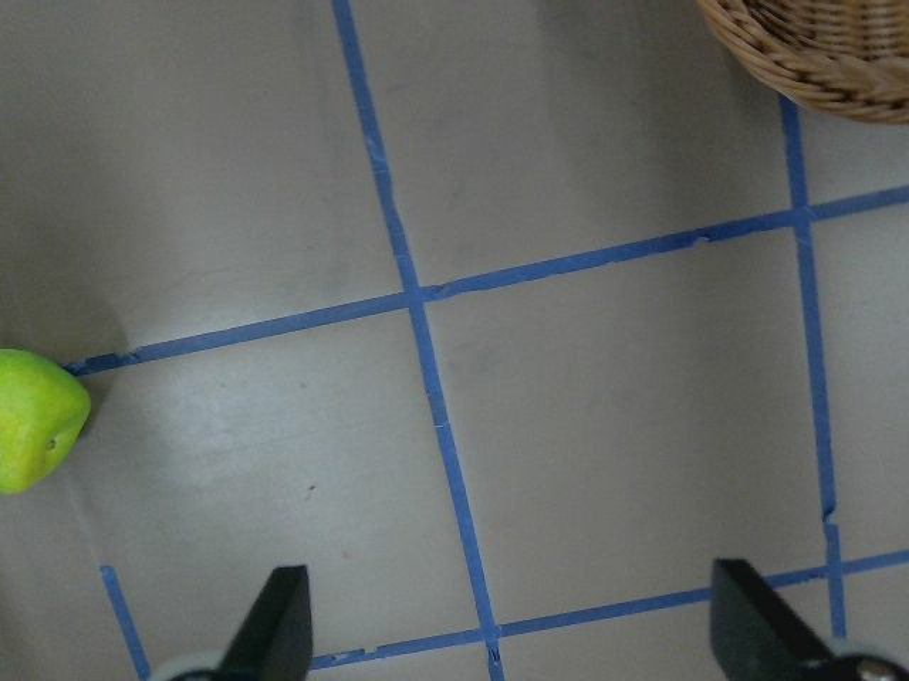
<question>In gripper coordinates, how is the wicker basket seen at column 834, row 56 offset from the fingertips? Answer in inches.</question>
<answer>7.6 in to the right, 7.5 in up, 8.7 in forward</answer>
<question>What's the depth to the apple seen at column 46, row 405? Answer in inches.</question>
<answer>Approximately 14.5 in</answer>
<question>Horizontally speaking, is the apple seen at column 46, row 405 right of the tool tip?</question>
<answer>No</answer>
